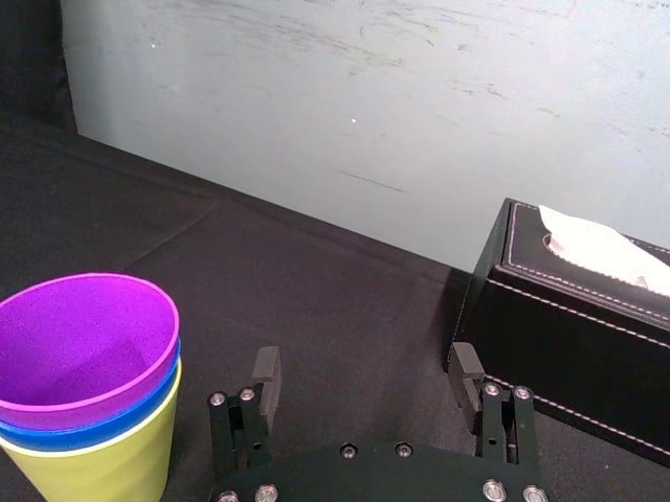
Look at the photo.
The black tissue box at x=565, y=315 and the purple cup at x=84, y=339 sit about 25.3 centimeters from each other.
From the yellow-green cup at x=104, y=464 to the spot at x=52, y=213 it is 31.9 centimeters.
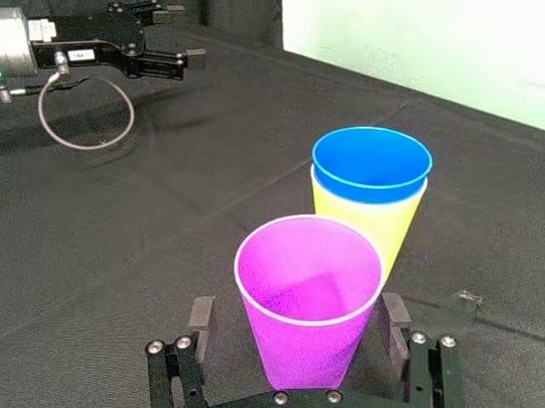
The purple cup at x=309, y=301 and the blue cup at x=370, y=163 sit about 9.4 centimeters from each other.
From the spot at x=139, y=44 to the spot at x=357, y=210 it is 27.4 centimeters.
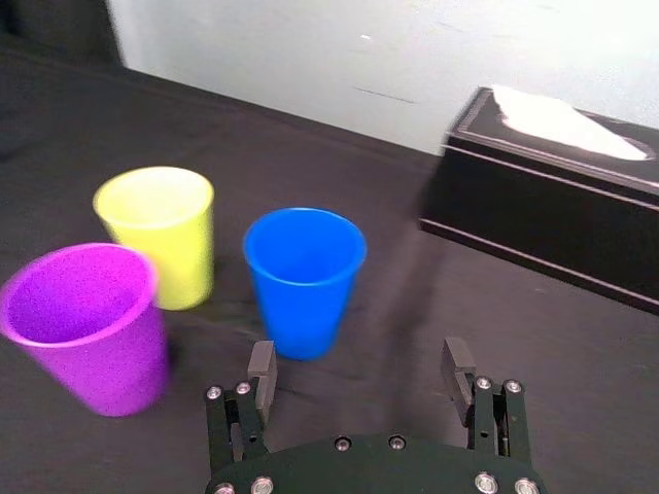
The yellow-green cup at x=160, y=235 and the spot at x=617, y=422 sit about 29.7 centimeters from each other.
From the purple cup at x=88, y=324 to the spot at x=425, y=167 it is 36.6 centimeters.
